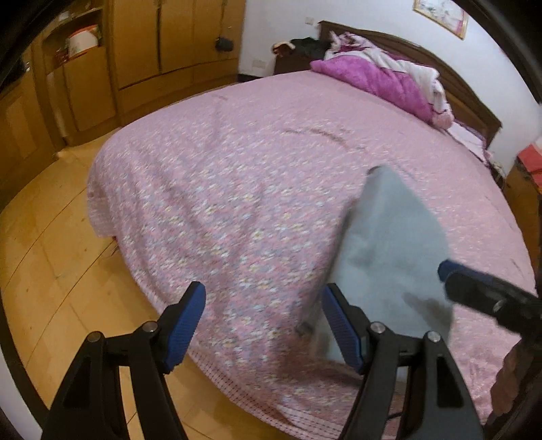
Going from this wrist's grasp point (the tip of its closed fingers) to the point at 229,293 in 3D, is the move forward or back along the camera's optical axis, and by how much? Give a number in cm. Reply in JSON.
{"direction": "forward", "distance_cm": 5.3}

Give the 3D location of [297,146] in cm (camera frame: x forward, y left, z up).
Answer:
(30.4, -5.4, 13.3)

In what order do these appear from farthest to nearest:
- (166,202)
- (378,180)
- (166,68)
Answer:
(166,68), (166,202), (378,180)

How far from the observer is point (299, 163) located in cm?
27.6

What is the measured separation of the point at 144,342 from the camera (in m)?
0.071

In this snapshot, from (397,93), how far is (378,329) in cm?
138.0

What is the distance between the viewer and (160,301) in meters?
0.220

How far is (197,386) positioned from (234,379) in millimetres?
407

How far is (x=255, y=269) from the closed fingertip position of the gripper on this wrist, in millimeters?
63

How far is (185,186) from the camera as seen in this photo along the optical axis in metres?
0.238

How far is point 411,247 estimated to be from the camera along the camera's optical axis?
0.514 feet

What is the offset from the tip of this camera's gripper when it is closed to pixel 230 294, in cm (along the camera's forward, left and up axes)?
(5.2, 2.9, -2.3)

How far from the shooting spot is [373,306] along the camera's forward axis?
133 millimetres

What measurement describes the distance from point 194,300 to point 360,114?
681 mm

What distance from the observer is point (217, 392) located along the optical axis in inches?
16.70

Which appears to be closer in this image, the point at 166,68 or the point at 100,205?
the point at 100,205

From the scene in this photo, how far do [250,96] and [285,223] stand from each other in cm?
43.9

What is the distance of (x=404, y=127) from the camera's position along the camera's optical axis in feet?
1.905

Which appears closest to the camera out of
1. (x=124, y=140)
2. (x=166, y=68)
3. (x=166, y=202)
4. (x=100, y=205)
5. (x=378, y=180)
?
(x=378, y=180)

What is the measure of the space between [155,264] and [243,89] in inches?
22.57

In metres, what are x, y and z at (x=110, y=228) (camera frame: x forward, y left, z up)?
(0.424, 0.386, 0.006)

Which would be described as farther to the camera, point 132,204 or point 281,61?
point 281,61

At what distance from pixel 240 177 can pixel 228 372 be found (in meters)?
0.217

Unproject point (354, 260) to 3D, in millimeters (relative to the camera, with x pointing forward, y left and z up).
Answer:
(151, -72, -23)

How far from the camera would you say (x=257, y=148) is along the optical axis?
28.7cm

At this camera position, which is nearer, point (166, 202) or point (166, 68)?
point (166, 202)

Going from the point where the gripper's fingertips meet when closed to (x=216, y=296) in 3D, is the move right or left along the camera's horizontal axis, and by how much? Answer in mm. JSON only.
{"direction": "left", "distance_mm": 45}
